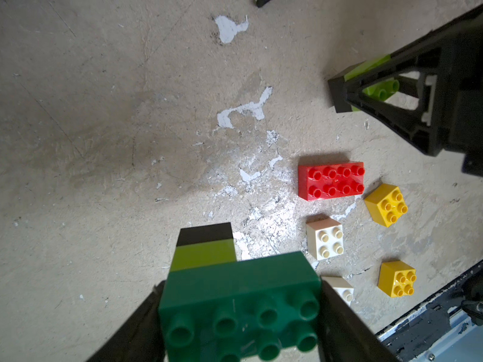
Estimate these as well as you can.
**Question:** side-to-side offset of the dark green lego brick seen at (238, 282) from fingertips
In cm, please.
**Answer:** 0.3 cm to the left

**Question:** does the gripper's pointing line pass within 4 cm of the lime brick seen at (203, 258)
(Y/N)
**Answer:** Y

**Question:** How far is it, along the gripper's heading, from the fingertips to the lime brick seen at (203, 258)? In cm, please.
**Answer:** ~0.9 cm

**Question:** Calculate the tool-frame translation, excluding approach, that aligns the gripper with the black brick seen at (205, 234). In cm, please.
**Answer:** 2.4 cm to the left / 0.6 cm up

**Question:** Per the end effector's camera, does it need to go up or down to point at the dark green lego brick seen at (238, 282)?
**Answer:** up

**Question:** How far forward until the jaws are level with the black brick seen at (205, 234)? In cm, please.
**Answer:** ~3.0 cm

